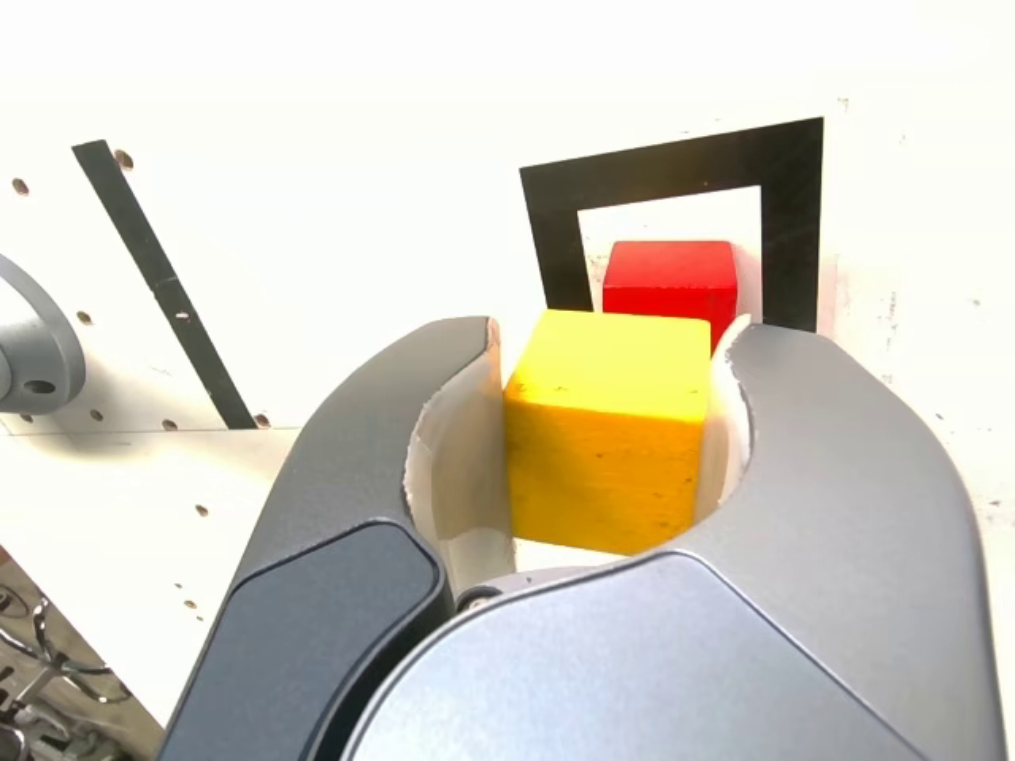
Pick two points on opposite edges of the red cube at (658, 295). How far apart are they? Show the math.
Actual size ≈ 3.9 cm
Endpoints: (603, 295), (736, 295)
Apparent size = 736 - 603 = 133 px
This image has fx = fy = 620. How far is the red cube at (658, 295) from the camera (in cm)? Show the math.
Depth = focal length * actual size / apparent size = 620 * 3.9 / 133 = 18.2 cm
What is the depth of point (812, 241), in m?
0.208
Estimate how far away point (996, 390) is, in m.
0.220
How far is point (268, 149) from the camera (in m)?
0.239
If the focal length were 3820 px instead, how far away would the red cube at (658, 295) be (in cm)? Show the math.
Depth = focal length * actual size / apparent size = 3820 * 3.9 / 133 = 112.0 cm
